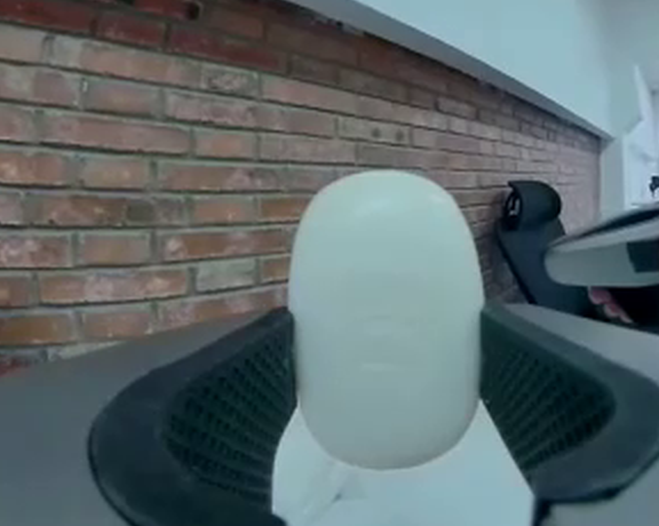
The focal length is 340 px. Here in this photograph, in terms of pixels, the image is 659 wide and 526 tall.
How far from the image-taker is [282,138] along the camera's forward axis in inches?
25.11

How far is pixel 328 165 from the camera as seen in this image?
70.9cm

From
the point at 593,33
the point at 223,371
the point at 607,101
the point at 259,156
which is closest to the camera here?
the point at 223,371

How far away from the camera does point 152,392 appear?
63 millimetres

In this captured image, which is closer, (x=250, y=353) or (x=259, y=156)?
(x=250, y=353)

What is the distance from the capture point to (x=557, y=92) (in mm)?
1153

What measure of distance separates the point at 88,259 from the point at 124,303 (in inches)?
3.45

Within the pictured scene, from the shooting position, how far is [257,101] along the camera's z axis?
590 mm

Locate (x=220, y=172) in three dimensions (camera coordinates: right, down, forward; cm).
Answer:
(-19.2, -14.9, 58.5)

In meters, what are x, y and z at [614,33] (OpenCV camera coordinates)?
(2.380, -1.786, 1.832)

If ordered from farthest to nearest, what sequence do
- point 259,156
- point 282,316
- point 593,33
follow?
point 593,33 > point 259,156 > point 282,316

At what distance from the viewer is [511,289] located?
1295 mm

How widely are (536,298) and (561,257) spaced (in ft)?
2.97

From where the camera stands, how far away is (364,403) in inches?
4.02

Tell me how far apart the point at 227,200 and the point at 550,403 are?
0.60m

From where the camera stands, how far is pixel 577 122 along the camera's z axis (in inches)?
60.47

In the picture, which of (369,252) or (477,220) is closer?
(369,252)

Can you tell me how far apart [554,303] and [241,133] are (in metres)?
1.02

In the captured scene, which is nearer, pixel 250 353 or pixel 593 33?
pixel 250 353

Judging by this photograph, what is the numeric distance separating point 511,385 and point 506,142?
1.33 metres

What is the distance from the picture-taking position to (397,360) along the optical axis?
0.318 feet

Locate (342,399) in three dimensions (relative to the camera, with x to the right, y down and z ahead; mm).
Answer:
(3, 40, 104)

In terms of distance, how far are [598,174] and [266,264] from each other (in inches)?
109.83
